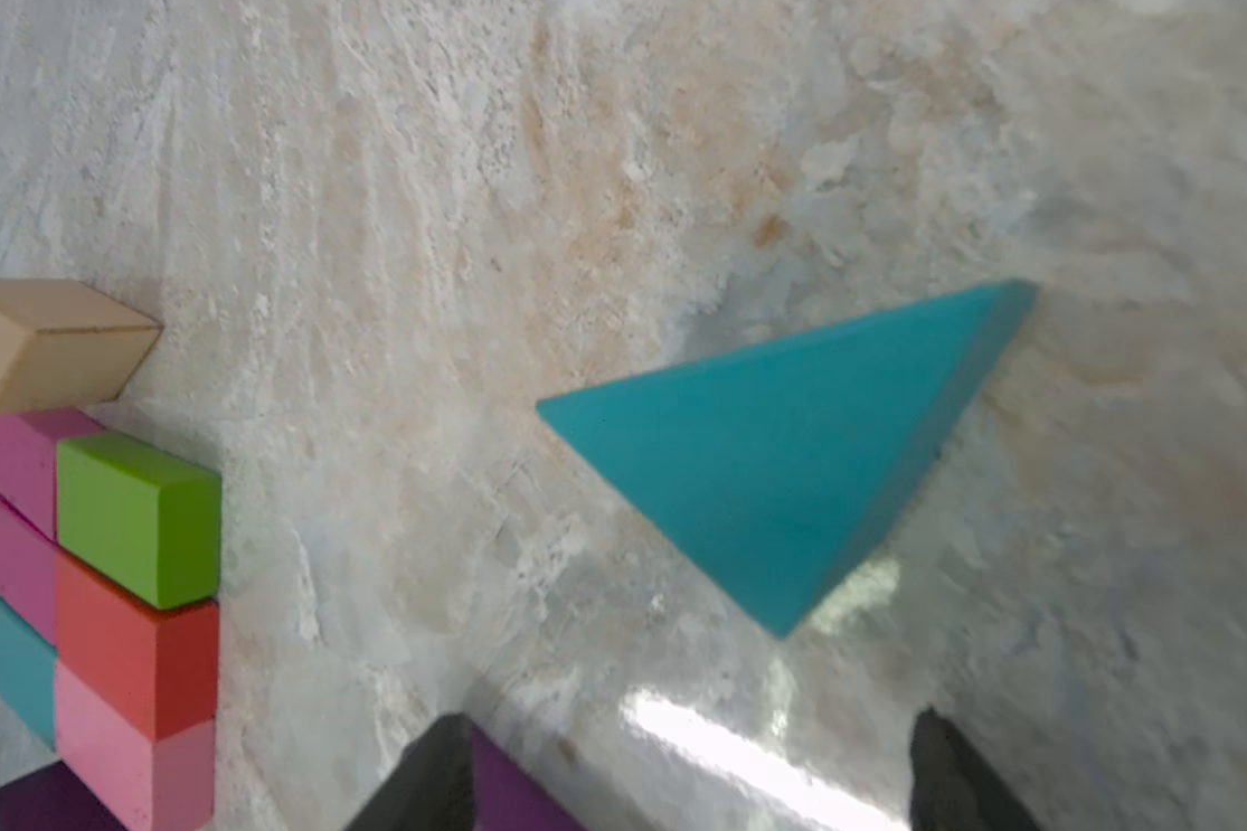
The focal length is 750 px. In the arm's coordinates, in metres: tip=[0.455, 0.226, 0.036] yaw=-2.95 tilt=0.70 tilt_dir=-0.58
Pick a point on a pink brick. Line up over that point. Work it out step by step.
Pink brick: pixel (149, 780)
Spot straight below the gripper: (776, 689)
Gap right in the picture ~ -0.167 m
Gap up in the picture ~ -0.057 m
Picture right, in the arm's axes = (cos(yaw), sin(yaw)) = (cos(-2.95), sin(-2.95)) = (-0.982, -0.190)
Picture up, in the arm's axes = (-sin(yaw), cos(yaw)) = (0.190, -0.982)
Move = gap right * picture right + gap up * picture up = -0.167 * (-0.982, -0.190) + (-0.057) * (0.190, -0.982) = (0.153, 0.088) m
Target = tip + move = (0.455, 0.226) + (0.153, 0.088) = (0.608, 0.314) m
Length of the move = sqrt(0.153**2 + 0.088**2) = 0.177 m
Lined up before moving (within 0.02 m)? 0.177 >= 0.02, so no
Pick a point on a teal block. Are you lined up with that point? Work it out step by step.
Teal block: pixel (15, 653)
Spot straight below the gripper: (776, 689)
Gap right in the picture ~ -0.257 m
Gap up in the picture ~ -0.047 m, ignoring height (the point only appears above the landing spot because of the viewpoint)
Picture right, in the arm's axes = (cos(yaw), sin(yaw)) = (cos(-2.95), sin(-2.95)) = (-0.982, -0.190)
Picture up, in the arm's axes = (-sin(yaw), cos(yaw)) = (0.190, -0.982)
Move = gap right * picture right + gap up * picture up = -0.257 * (-0.982, -0.190) + (-0.047) * (0.190, -0.982) = (0.243, 0.095) m
Target = tip + move = (0.455, 0.226) + (0.243, 0.095) = (0.698, 0.321) m
Length of the move = sqrt(0.243**2 + 0.095**2) = 0.261 m
Lined up (within 0.02 m)? 0.261 >= 0.02, so no
